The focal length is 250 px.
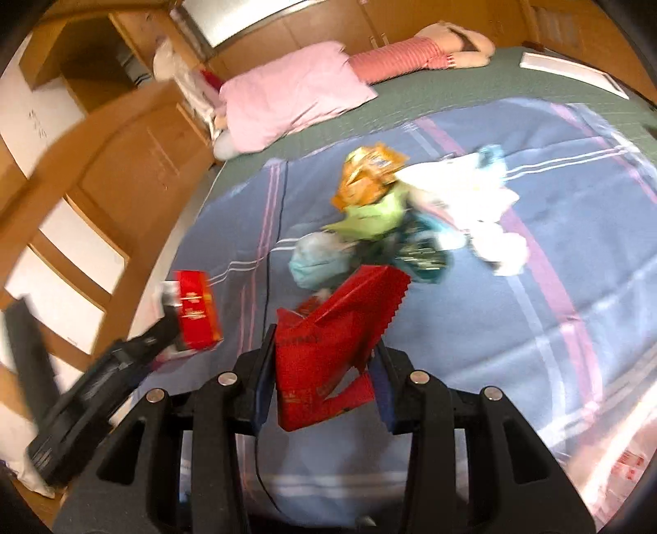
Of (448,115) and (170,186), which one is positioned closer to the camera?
(448,115)

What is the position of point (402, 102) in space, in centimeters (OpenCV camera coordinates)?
(21.0, -44.7, 55.8)

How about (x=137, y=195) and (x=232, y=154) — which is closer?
(x=137, y=195)

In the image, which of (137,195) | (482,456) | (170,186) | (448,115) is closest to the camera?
(482,456)

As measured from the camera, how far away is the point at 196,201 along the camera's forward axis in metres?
0.717

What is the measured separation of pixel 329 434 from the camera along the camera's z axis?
0.187 meters

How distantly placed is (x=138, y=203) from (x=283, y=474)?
64.7cm

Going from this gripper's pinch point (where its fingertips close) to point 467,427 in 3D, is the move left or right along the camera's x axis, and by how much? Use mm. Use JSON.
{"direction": "right", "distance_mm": 46}

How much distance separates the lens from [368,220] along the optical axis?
0.280 meters

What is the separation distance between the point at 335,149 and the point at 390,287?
48.6 centimetres

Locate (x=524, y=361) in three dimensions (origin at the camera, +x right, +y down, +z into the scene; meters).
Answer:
(0.166, 0.079, 0.151)

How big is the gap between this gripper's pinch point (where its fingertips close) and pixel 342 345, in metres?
0.035

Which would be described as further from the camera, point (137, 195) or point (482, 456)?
point (137, 195)

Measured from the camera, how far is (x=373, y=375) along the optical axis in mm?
93

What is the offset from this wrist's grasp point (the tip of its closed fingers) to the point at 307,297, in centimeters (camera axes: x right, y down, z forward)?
(-2.2, -0.1, 16.5)

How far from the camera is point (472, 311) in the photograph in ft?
0.659

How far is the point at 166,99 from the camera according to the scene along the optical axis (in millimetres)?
625

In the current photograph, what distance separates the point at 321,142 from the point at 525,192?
0.478m

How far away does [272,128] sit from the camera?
0.684m

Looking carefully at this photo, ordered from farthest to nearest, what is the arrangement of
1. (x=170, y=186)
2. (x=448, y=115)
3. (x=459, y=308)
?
1. (x=170, y=186)
2. (x=448, y=115)
3. (x=459, y=308)

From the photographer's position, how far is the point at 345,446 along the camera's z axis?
6.90 inches

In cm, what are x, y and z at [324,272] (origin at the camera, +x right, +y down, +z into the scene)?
(-0.1, 0.6, 27.4)

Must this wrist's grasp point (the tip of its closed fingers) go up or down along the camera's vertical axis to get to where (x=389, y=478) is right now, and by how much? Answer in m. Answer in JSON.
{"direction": "down", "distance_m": 0.132}

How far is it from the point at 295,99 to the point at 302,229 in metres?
0.547

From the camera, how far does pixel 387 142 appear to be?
440 millimetres

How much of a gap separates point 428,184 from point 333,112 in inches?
23.15

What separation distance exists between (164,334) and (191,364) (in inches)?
8.56
